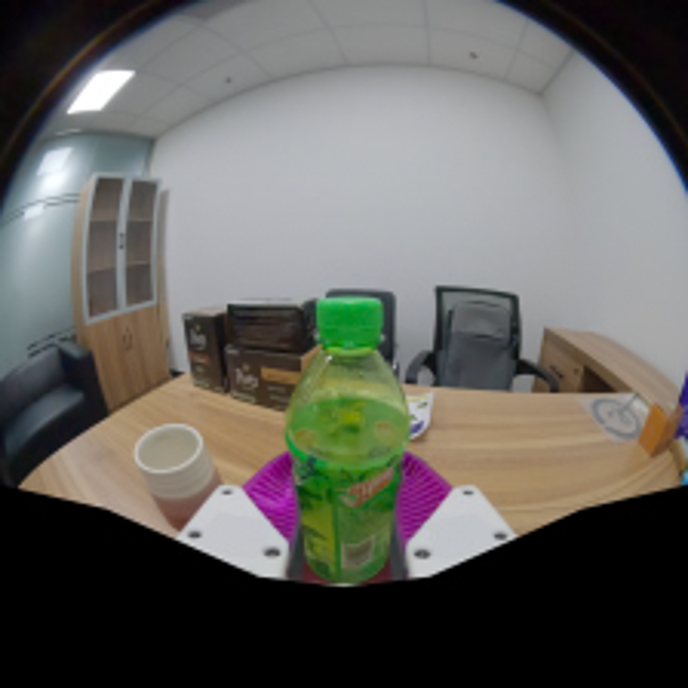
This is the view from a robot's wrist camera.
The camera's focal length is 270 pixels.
First claim: the bright green cap at pixel (348, 324) is not nearer the camera than the white mug. Second claim: the white mug is not nearer the camera than the bright green cap at pixel (348, 324). Which is mistaken, the first claim or the second claim?
=> The first claim
To set a block down between the white mug and the bright green cap at pixel (348, 324) in the image, which side of the bright green cap at pixel (348, 324) should it go on, left or right?
=> Left
If a robot told to pick up whichever of the white mug or the green plastic bottle at pixel (348, 416) is on the right grabbed the wrong one, which did it grab?
=> The white mug
Cropping in from just one edge, from which edge, top or bottom, would the white mug survive longer than the bright green cap at pixel (348, 324)?
=> Top
A helper must lay a rope straight from the camera to one object. Which requires the longest rope, the bright green cap at pixel (348, 324) or the white mug?
=> The white mug
